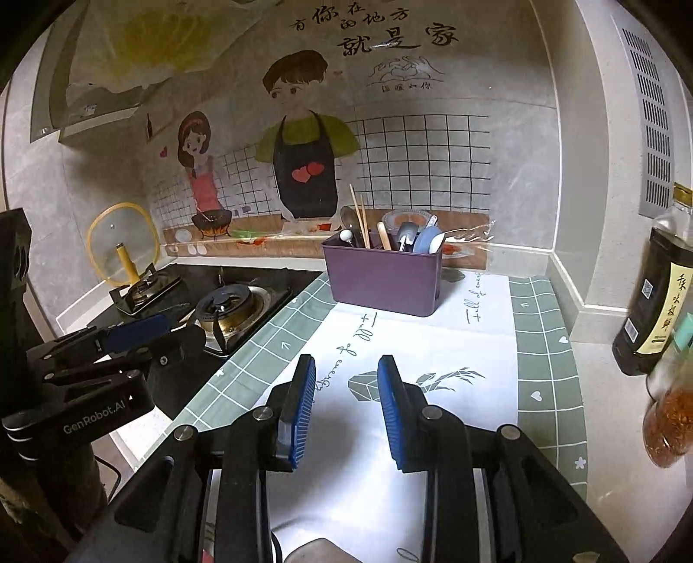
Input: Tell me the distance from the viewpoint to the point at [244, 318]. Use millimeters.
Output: Roughly 454 millimeters.
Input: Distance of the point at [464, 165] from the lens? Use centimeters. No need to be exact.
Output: Approximately 42 centimeters.
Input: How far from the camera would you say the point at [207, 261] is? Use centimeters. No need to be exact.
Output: Approximately 80 centimeters.
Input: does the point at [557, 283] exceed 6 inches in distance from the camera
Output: yep
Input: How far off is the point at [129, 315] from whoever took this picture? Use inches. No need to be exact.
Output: Approximately 22 inches.
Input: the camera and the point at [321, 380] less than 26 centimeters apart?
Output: nope
